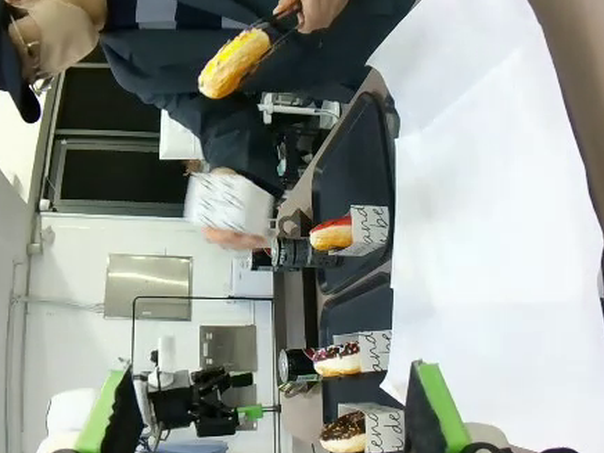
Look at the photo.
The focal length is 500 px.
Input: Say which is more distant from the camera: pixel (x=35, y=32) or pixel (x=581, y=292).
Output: Pixel (x=35, y=32) is more distant.
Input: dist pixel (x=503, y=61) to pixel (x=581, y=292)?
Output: Just about 21.3 cm.
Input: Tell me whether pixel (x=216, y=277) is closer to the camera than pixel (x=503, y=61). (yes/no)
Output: No
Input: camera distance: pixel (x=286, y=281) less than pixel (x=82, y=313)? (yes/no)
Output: Yes
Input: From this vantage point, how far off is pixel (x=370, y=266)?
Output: Close to 72.8 cm.
